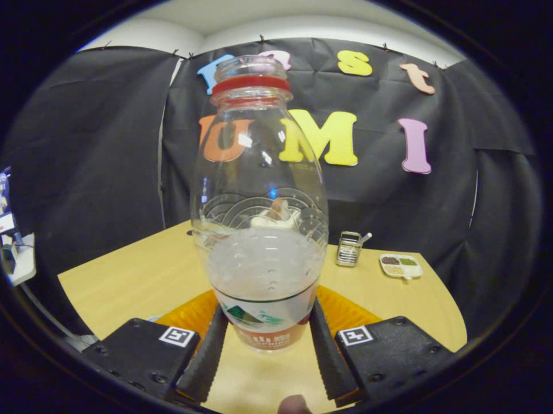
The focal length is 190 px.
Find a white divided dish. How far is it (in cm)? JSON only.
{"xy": [396, 271], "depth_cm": 47.1}
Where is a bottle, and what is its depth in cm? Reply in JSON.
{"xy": [258, 191], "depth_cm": 6.9}
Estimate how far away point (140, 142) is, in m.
0.908
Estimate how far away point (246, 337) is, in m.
0.103
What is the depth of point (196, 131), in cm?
99.9
